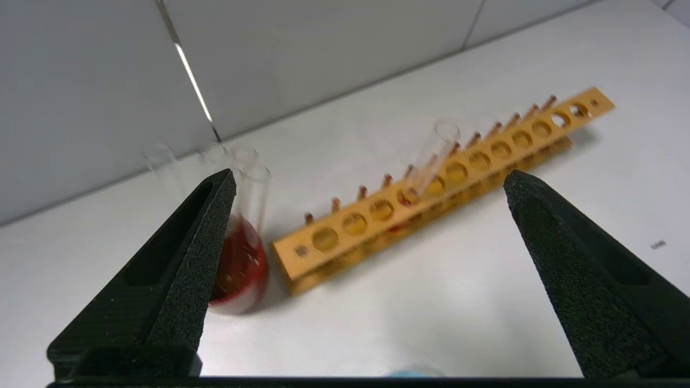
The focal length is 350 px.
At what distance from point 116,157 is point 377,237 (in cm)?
30.4

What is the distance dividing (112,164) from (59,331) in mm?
178

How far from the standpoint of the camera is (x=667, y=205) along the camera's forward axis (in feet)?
1.44

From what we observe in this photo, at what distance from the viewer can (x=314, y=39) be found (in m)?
0.38

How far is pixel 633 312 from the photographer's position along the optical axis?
68 mm

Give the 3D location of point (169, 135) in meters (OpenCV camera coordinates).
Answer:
(-0.197, -0.064, 0.397)

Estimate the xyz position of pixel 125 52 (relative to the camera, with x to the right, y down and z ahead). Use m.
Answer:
(-0.185, -0.119, 0.296)

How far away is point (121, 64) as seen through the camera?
0.990ft

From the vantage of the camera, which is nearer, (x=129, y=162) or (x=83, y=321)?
(x=83, y=321)

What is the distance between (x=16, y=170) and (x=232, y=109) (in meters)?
0.22

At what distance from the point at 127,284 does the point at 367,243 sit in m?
0.32

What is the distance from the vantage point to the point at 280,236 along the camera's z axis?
395 mm

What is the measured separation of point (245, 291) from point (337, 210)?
0.372 ft

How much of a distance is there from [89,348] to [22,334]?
40.2cm

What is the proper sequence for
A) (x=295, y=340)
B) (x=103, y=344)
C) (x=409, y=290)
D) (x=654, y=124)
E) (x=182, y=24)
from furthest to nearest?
(x=654, y=124)
(x=409, y=290)
(x=295, y=340)
(x=182, y=24)
(x=103, y=344)

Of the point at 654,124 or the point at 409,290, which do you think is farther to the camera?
the point at 654,124

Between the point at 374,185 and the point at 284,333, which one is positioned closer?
the point at 284,333

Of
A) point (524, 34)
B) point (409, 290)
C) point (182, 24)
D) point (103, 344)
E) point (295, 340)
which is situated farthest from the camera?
point (524, 34)

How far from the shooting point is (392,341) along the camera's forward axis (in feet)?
1.15

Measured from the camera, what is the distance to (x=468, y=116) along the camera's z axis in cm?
48.8

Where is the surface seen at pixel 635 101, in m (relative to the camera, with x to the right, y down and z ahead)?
(0.443, -0.136, 0.519)

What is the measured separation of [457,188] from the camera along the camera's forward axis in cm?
33.8

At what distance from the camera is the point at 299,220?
40.5 centimetres
